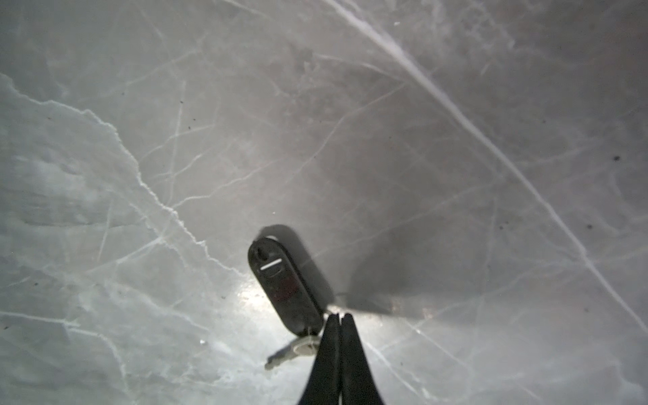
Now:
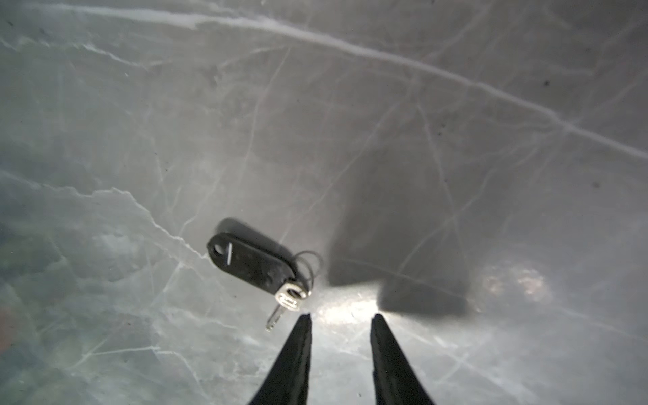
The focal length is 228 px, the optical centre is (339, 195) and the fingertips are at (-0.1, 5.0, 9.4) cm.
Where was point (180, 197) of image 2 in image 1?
[195, 167]
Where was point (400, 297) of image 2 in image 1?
[407, 348]
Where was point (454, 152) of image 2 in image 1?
[505, 246]
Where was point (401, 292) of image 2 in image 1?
[410, 344]
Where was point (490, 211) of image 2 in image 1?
[510, 302]
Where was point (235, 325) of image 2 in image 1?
[208, 326]
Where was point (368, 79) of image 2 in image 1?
[464, 154]
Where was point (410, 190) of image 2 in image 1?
[457, 262]
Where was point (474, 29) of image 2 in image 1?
[562, 161]
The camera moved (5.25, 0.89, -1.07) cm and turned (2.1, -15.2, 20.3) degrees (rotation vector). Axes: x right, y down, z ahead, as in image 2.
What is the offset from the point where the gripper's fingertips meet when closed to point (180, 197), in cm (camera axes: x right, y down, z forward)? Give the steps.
Match in image 1: (195, 167)
Lens distortion: small
Corrected for the turn = (195, 167) rotated by (-2.1, 15.2, -20.3) degrees = (269, 214)
Shift in x = 269 − 180 = 89 px
Pixels from centre = 269 − 339 = -70 px
Depth = (focal length × move right − pixels from centre × move ahead) / shift = (228 × 5.25 − (-70) × (-1.07)) / 89 = (1197 − 74.9) / 89 = 1122.1 / 89 = 12.6 cm
Right of the camera = (x − centre x) × depth / focal length = (180 − 339) × 12.6 / 228 = -8.8 cm
Down from the camera = (y − centre y) × depth / focal length = (197 − 195) × 12.6 / 228 = 0.1 cm
Offset = (right, down, depth) − fingertips = (-8.8, 0.1, 12.6) − (-0.1, 5.0, 9.4) = (-8.7, -4.9, 3.2) cm
Between the fingers? no
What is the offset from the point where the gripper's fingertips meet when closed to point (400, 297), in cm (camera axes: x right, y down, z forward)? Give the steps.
Match in image 1: (407, 348)
Lens distortion: small
Corrected for the turn = (407, 348) rotated by (-2.1, 15.2, -20.3) degrees = (546, 336)
Shift in x = 546 − 400 = 146 px
Pixels from centre = 546 − 339 = 207 px
Depth = (focal length × move right − pixels from centre × move ahead) / shift = (228 × 5.25 − 207 × (-1.07)) / 146 = (1197 − (-221.49)) / 146 = 1418.49 / 146 = 9.7 cm
Right of the camera ≈ 2.6 cm
Down from the camera ≈ 4.1 cm
Offset = (right, down, depth) − fingertips = (2.6, 4.1, 9.7) − (-0.1, 5.0, 9.4) = (2.7, -0.9, 0.3) cm
Between the fingers? maybe
